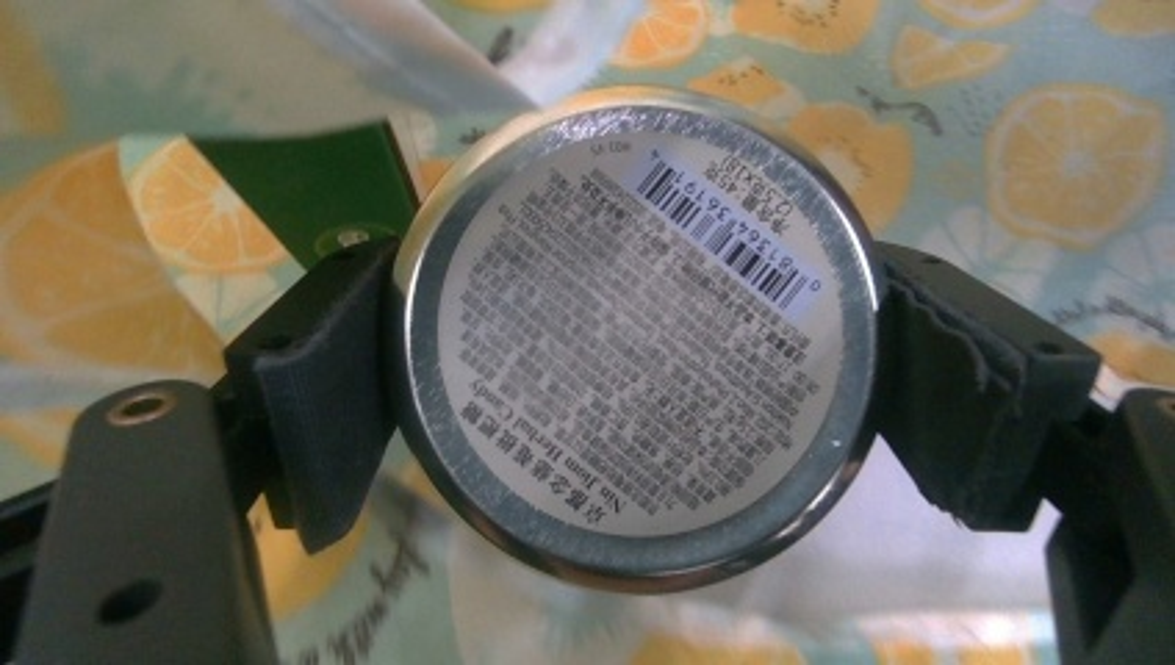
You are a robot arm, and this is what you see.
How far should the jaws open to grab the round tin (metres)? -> 0.06
